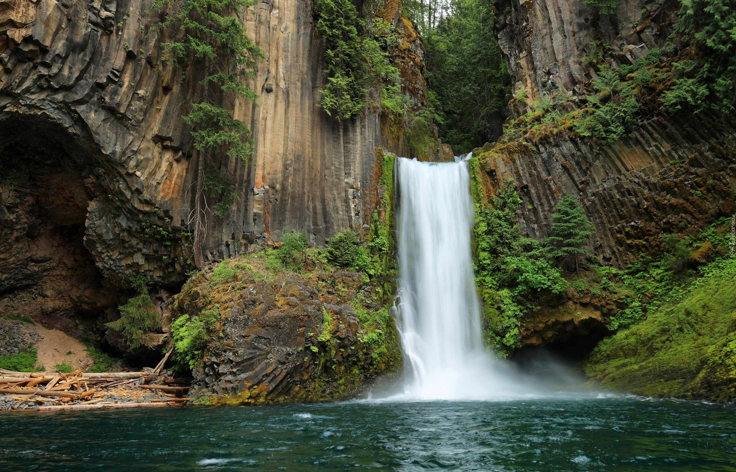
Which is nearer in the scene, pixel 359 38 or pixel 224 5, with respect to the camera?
pixel 224 5

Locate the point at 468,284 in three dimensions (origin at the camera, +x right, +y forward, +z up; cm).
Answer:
(424, 1827, -205)

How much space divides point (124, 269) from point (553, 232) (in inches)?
706

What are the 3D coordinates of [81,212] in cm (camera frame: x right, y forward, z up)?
(-1231, 1864, 102)

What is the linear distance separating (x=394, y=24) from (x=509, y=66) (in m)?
7.27

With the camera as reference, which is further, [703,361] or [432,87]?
[432,87]

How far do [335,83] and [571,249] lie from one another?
1254 centimetres

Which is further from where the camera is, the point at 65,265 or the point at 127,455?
the point at 65,265

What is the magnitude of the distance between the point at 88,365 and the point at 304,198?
11188 mm

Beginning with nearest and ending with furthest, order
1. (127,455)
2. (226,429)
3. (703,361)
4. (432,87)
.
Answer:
(127,455), (226,429), (703,361), (432,87)

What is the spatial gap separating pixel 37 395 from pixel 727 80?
78.4ft

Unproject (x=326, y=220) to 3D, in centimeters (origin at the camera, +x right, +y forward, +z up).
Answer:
(-182, 1917, 67)

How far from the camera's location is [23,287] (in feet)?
61.3

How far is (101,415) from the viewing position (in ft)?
33.3

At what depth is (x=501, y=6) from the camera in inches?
1049

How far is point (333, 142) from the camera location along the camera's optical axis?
811 inches

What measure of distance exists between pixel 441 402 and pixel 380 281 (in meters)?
6.12

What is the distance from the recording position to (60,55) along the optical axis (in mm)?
13820

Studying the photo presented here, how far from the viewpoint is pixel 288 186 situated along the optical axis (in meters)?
19.0

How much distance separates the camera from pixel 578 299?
1655 cm

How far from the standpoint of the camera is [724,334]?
11562mm

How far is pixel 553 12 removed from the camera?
2250 cm

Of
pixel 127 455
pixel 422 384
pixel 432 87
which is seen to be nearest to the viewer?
pixel 127 455
